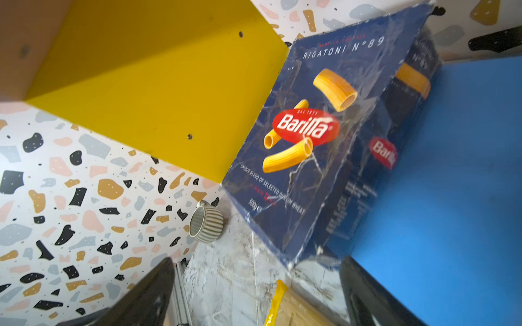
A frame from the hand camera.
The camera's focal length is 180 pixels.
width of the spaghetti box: 0.149 m
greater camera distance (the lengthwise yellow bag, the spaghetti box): The lengthwise yellow bag
